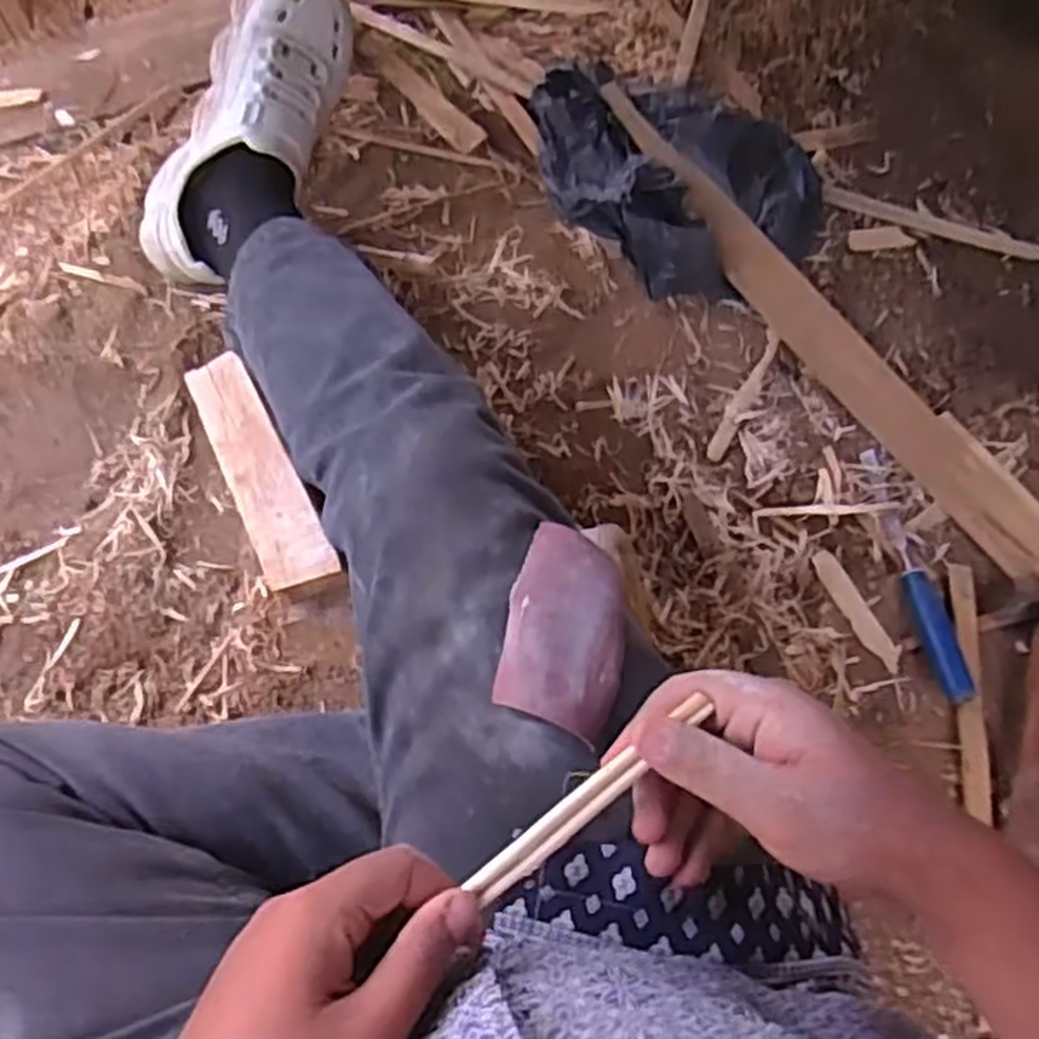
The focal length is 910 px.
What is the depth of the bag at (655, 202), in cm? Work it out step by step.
Endpoints: (529, 98), (819, 231)
Physical size ≈ 30.9 cm
Apparent size = √((819 − 529)² + (231 − 98)²) = 319 px
Distance = focal length × physical size / apparent size = 910 × 30.9 / 319 = 88.1 cm
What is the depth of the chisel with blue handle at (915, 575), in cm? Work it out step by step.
Endpoints: (868, 448), (962, 704)
Physical size ≈ 22.0 cm
Apparent size = √((962 − 868)² + (704 − 448)²) = 273 px
Distance = focal length × physical size / apparent size = 910 × 22.0 / 273 = 73.3 cm
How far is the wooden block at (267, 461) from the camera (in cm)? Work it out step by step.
Endpoints: (208, 361), (312, 592)
Physical size ≈ 20.9 cm
Apparent size = √((312 − 208)² + (592 − 361)²) = 253 px
Distance = focal length × physical size / apparent size = 910 × 20.9 / 253 = 75.2 cm
